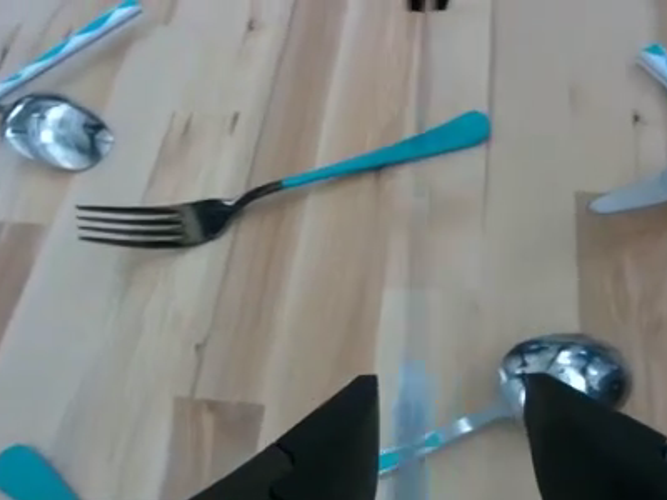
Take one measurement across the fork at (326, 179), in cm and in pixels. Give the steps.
Actual span ≈ 20.9 cm
Edges: (80, 239), (481, 143)
Span in the image = √((481 - 80)² + (239 - 143)²) = 412 px
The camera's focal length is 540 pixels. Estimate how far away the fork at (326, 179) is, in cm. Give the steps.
Depth = focal length · actual span / span in the image = 540 · 20.9 / 412 = 27.4 cm
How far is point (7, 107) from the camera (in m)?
0.307
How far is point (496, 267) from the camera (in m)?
0.247
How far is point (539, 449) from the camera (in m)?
0.098
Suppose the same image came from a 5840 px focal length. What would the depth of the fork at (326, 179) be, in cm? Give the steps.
Depth = focal length · actual span / span in the image = 5840 · 20.9 / 412 = 296.3 cm
